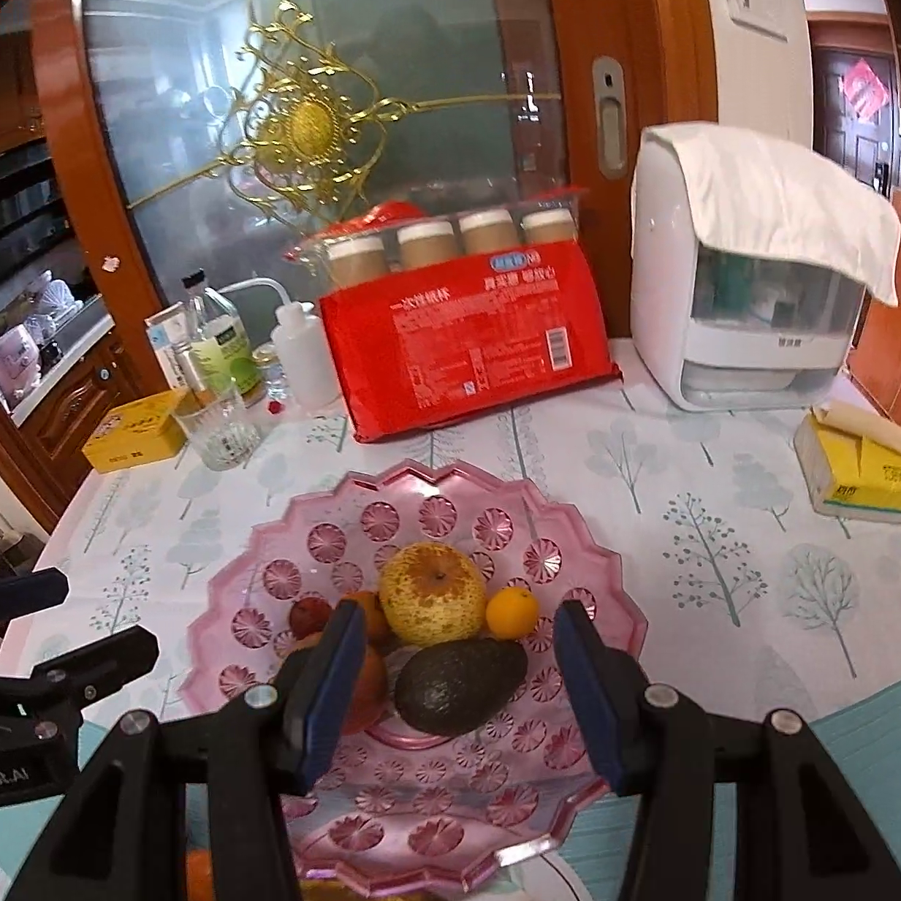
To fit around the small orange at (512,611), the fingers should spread 3.2 cm.
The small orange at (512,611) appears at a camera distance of 26.0 cm.
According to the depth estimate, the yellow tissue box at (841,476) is 28.9 cm from the camera.
